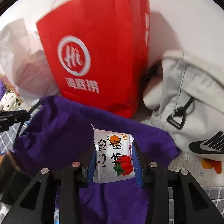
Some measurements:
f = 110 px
> Do you think the purple towel at <57, 131> or the grey Nike bag at <204, 112> is closer to the camera?
grey Nike bag
> Tell me how far into the scene the white snack packet at <112, 155> sits, measured from the camera. I need it in cm.
10.9
> Tell me: the spot at pixel <65, 129> or the spot at pixel <193, 68>, which is nearer the camera?
spot at pixel <193, 68>
> Who's closer to the camera, the spot at pixel <47, 91> or the spot at pixel <181, 109>?
spot at pixel <181, 109>
> Which is closer to where the photo was taken from, the spot at pixel <145, 91> or the spot at pixel <91, 105>?
spot at pixel <145, 91>
> What depth would a depth sensor at the camera report for the spot at pixel <30, 123>? I need it in cm.
22.6
> What's the 3D distance the grey Nike bag at <204, 112> to the white snack packet at <112, 155>? I need it in cm.
14.9
